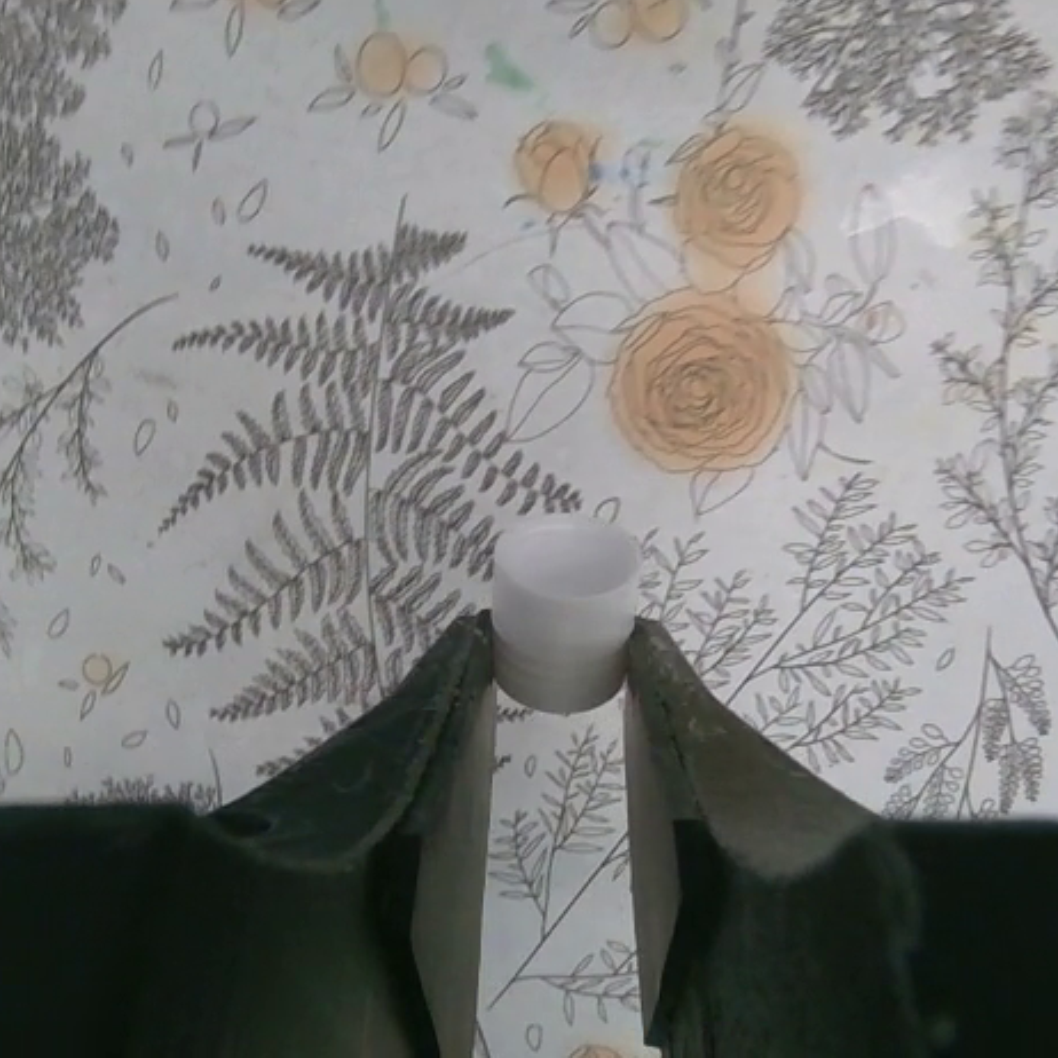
what depth is the small white cylinder at
(in centimetres) Answer: 13.5
How long is the small white cylinder at its longest point? (in centimetres) Answer: 2.7
open gripper how much for the small white cylinder? (in centimetres) Answer: 1.9
